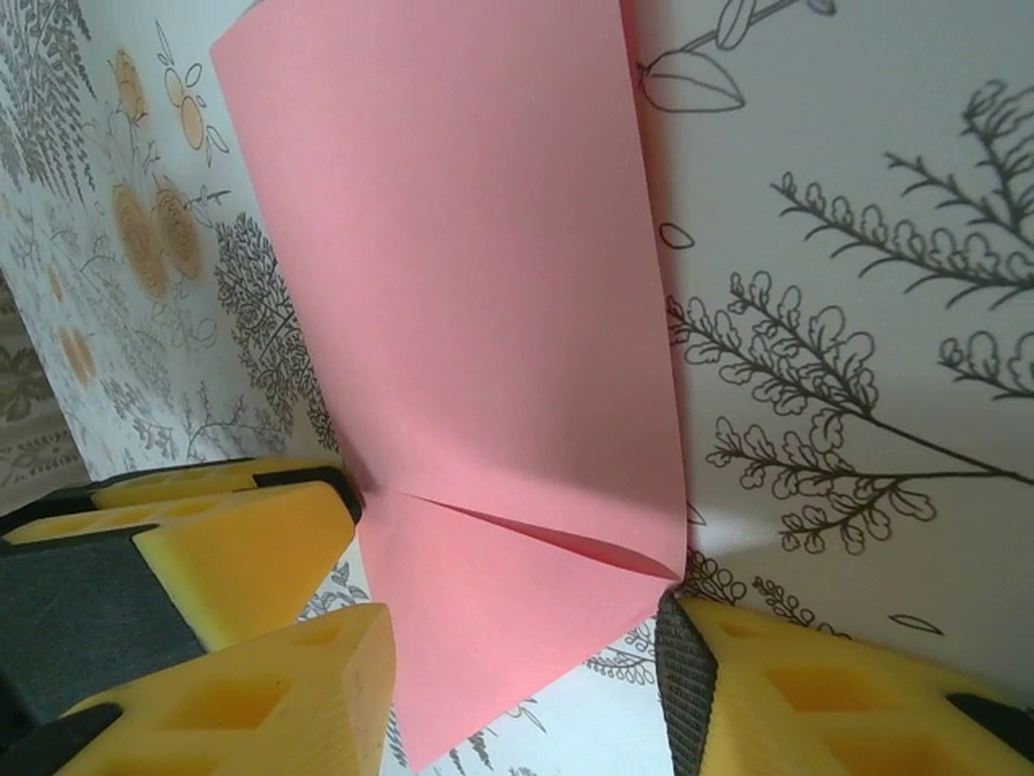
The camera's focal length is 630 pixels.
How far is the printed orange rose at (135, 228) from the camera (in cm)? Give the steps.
Physical size: about 3.9 cm
Opposite edges: (119, 184), (161, 297)
Size in the image = sqrt((161 - 119)^2 + (297 - 184)^2) = 121 px
Depth = focal length * physical size / size in the image = 630 * 3.9 / 121 = 20.3 cm
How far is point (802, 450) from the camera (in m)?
0.072
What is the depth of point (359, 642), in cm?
7.6
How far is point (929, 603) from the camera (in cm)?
6.8
